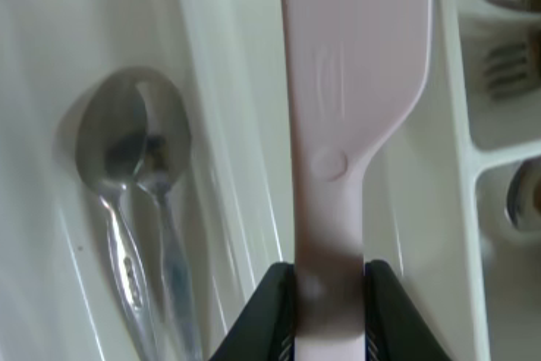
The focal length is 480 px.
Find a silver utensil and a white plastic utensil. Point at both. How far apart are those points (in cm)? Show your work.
Silver utensil: pixel (164, 166), depth: about 18.3 cm
White plastic utensil: pixel (351, 101), depth: about 7.7 cm
Gap in the image plane: about 7.1 cm
Depth gap = 18.3 - 7.7 = 10.6 cm
Total distance = sqrt(gap in the image plane^2 + depth gap^2) = sqrt(7.1^2 + 10.6^2) = 12.8 cm
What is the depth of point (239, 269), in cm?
20.2
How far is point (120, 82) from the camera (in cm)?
18.0
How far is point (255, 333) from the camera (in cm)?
6.5
